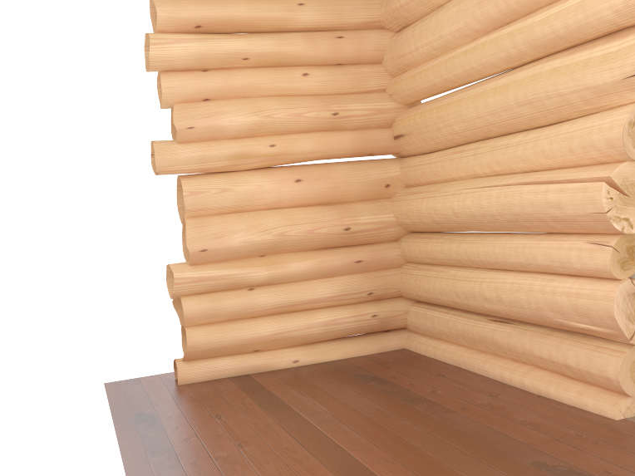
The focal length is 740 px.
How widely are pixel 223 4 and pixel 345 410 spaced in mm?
3899

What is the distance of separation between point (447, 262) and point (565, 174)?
1.88 meters

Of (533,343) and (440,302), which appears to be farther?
(440,302)

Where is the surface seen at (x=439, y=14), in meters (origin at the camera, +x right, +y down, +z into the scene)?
(1.05, -1.93, 6.35)

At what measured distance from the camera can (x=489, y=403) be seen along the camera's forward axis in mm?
5371

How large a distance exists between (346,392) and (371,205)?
217 cm

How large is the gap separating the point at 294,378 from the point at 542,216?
275 centimetres

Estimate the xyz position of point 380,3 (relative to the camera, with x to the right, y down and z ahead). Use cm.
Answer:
(63, -236, 741)

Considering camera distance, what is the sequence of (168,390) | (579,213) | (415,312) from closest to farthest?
(579,213) → (168,390) → (415,312)

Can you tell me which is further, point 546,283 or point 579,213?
point 546,283

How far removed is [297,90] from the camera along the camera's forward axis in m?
7.24

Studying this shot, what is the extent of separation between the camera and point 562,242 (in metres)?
5.15

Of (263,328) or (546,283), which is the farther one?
(263,328)

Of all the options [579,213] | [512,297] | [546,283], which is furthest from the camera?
[512,297]

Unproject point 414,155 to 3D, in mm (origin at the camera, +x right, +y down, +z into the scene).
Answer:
(995, -847, 7591)

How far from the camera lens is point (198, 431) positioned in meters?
5.36

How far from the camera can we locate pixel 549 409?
16.7 feet

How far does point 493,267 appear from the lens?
6.09m

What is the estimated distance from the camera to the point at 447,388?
589 centimetres

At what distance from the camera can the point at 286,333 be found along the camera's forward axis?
7192mm

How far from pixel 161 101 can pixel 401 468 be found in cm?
414

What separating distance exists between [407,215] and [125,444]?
340 centimetres

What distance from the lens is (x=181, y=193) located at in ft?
24.0
